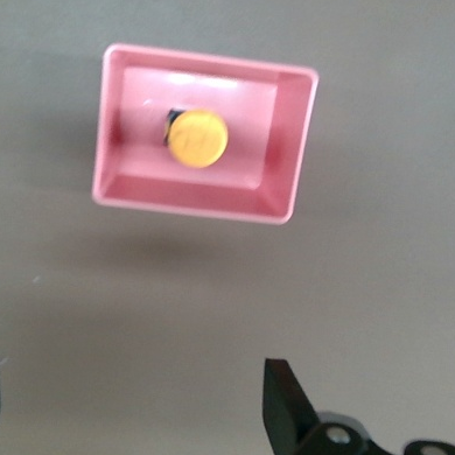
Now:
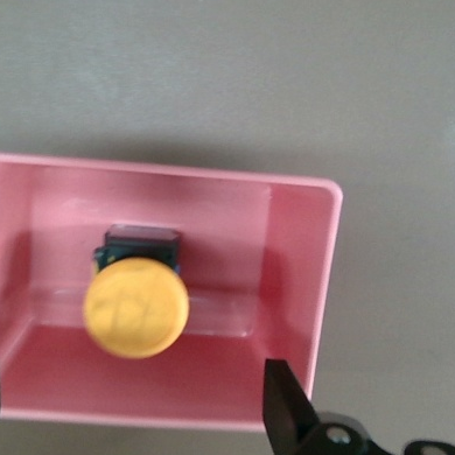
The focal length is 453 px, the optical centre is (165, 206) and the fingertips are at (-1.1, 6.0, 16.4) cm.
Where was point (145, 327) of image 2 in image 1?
[203, 147]
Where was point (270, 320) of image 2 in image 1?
[269, 174]
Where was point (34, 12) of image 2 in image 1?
out of view
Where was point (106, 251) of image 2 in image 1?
[175, 113]
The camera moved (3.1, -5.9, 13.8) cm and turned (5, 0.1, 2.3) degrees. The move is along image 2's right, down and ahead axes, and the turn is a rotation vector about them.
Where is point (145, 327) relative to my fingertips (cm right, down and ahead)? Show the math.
Same point in image 1: (203, 147)
Lens distortion: small
Without the rotation = (203, 147) rotated by (-5, -0.1, -2.3) degrees = (200, 185)
Parallax in y = 185 - 327 = -142 px
Pixels from centre = 185 - 206 = -21 px
Depth = (focal length * move down - pixels from centre * move ahead) / parallax = (453 * (-5.9) - (-21) * 13.8) / (-142) = (-2672.7 - (-289.8)) / (-142) = -2382.9 / (-142) = 16.8 cm
Right of the camera = (x - centre x) * depth / focal length = (145 - 165) * 16.8 / 453 = -0.7 cm
Down from the camera = (y - centre y) * depth / focal length = (327 - 206) * 16.8 / 453 = 4.5 cm
Offset = (right, down, depth) - fingertips = (-0.7, 4.5, 16.8) - (-1.1, 6.0, 16.4) = (0.4, -1.5, 0.4) cm
Between the fingers? maybe
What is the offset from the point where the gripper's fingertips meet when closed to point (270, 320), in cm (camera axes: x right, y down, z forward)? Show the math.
Same point in image 1: (269, 174)
Lens distortion: small
Without the rotation = (269, 174) rotated by (-5, -0.1, -2.3) degrees = (267, 209)
Parallax in y = 209 - 320 = -111 px
Pixels from centre = 209 - 206 = 3 px
Depth = (focal length * move down - pixels from centre * move ahead) / parallax = (453 * (-5.9) - 3 * 13.8) / (-111) = (-2672.7 - 41.4) / (-111) = -2714.1 / (-111) = 24.5 cm
Right of the camera = (x - centre x) * depth / focal length = (270 - 165) * 24.5 / 453 = 5.7 cm
Down from the camera = (y - centre y) * depth / focal length = (320 - 206) * 24.5 / 453 = 6.2 cm
Offset = (right, down, depth) - fingertips = (5.7, 6.2, 24.5) - (-1.1, 6.0, 16.4) = (6.8, 0.2, 8.1) cm
Between the fingers? no
